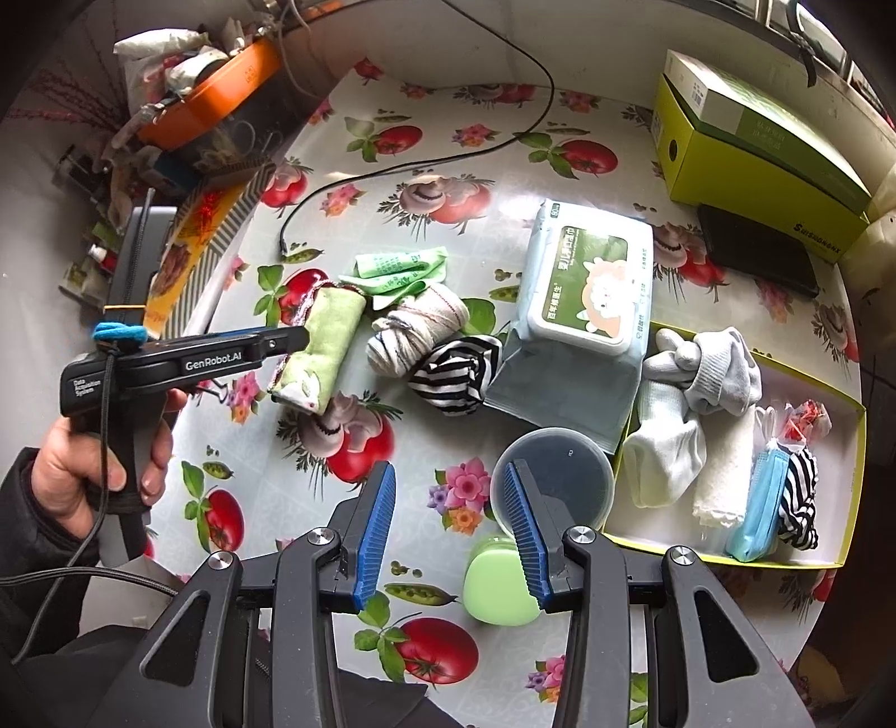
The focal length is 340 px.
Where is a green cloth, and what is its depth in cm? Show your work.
Location: (387, 276)
Opposite edges: (350, 284), (446, 274)
Size in pixels = √((446 − 350)² + (284 − 274)²) = 97 px
Real size ≈ 8.3 cm
Distance = focal length × real size ÷ size in pixels = 340 × 8.3 ÷ 97 = 29.1 cm
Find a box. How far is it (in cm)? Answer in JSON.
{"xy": [704, 170], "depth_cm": 21.6}
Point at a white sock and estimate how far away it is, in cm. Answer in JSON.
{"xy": [664, 456], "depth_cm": 17.0}
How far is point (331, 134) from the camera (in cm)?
37.2
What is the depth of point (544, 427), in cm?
21.9
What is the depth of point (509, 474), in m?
0.117
